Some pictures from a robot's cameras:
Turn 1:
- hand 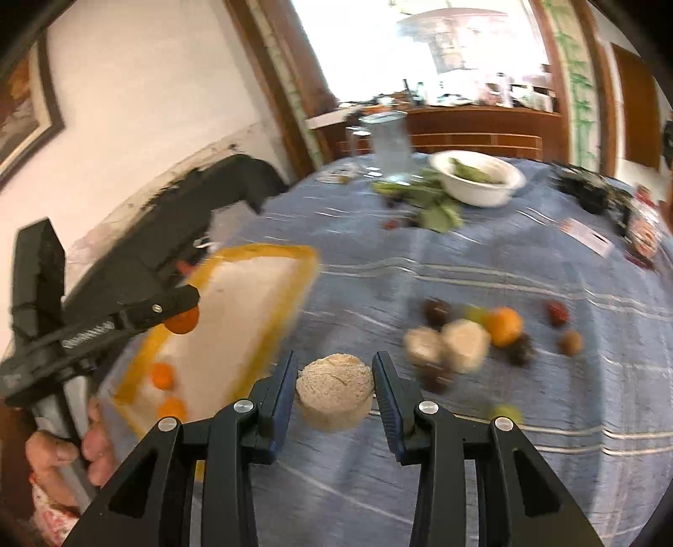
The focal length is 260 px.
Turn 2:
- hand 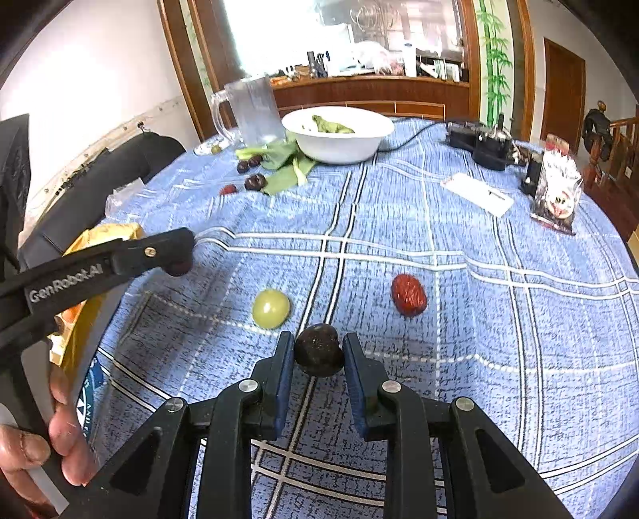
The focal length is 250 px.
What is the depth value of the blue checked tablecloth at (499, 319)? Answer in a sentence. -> It's roughly 129mm from the lens.
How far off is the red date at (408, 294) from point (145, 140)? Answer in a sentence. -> I get 1411mm.
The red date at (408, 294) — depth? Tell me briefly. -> About 142mm from the camera.
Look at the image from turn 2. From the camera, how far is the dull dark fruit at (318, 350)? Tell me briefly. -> Roughly 114mm from the viewpoint.
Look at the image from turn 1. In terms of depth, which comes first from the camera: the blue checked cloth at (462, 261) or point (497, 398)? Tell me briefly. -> Point (497, 398), it seems.
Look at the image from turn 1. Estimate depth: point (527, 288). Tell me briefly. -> Roughly 212mm.
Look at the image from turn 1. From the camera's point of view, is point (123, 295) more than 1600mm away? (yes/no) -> No.
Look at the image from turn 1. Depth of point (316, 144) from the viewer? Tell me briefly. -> 1413mm, roughly.
